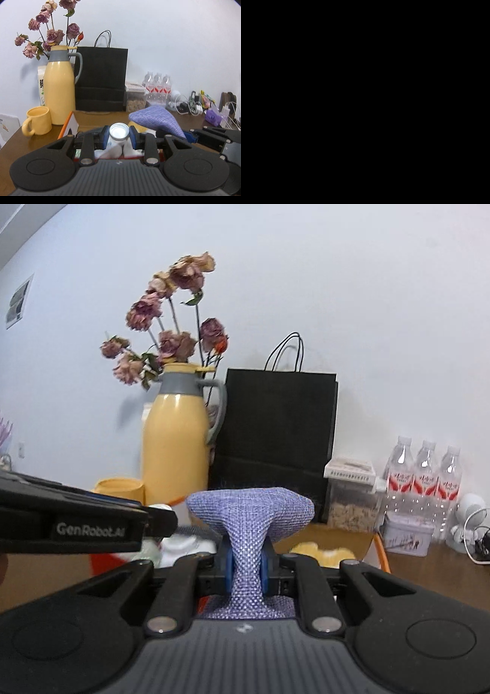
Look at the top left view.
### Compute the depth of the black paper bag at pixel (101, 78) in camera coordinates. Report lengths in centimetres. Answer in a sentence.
In camera coordinates, the black paper bag at pixel (101, 78) has a depth of 53.3 cm.

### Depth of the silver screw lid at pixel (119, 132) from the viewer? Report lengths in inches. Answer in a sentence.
Relative to the camera, the silver screw lid at pixel (119, 132) sits at a depth of 5.8 in.

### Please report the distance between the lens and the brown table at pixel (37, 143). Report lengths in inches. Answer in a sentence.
The depth of the brown table at pixel (37, 143) is 11.0 in.

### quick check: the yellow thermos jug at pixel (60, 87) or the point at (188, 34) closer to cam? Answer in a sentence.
Out of the yellow thermos jug at pixel (60, 87) and the point at (188, 34), closest to the camera is the yellow thermos jug at pixel (60, 87).

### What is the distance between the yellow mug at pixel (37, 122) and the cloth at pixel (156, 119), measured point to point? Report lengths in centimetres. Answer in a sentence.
In the real scene, the yellow mug at pixel (37, 122) and the cloth at pixel (156, 119) are separated by 37.1 cm, point to point.

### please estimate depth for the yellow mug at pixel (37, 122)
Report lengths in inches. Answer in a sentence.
The estimated depth of the yellow mug at pixel (37, 122) from the camera is 12.1 in.

